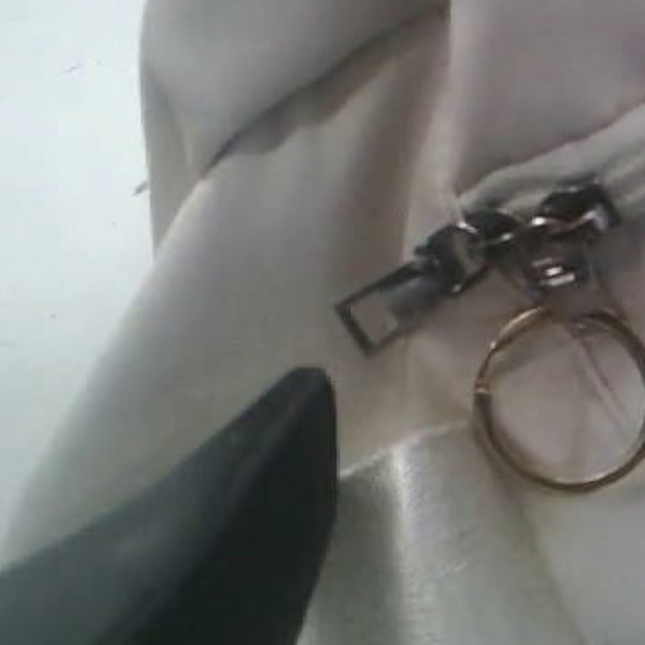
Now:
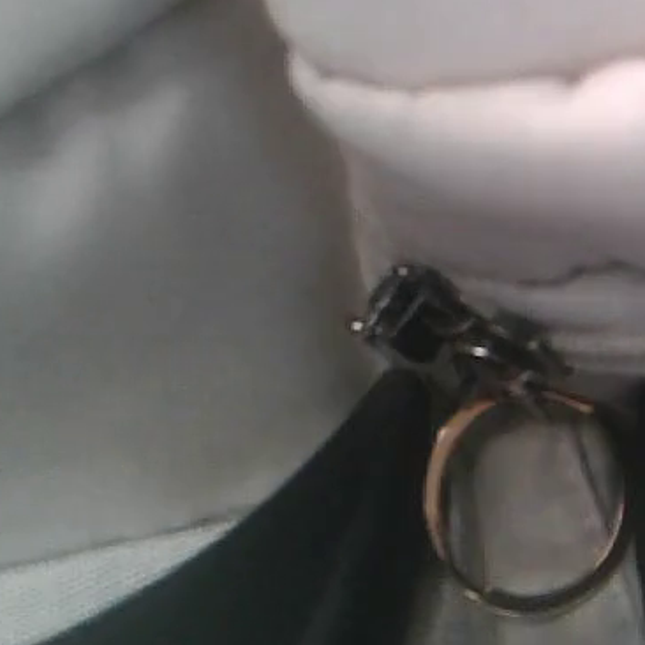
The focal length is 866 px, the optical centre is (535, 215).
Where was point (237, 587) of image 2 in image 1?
on the gripper
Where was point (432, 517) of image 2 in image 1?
on the gripper
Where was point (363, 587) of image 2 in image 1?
on the gripper
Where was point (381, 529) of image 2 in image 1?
on the gripper
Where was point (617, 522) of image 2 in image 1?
on the gripper
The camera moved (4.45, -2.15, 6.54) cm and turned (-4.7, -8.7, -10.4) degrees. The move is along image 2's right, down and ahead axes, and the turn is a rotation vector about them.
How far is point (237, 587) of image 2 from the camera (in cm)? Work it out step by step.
Match in image 1: it moves with the camera, so can't triangulate
Estimated depth: about 6.8 cm
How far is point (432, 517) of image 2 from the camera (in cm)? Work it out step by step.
Match in image 1: it moves with the camera, so can't triangulate
Estimated depth: about 9.9 cm
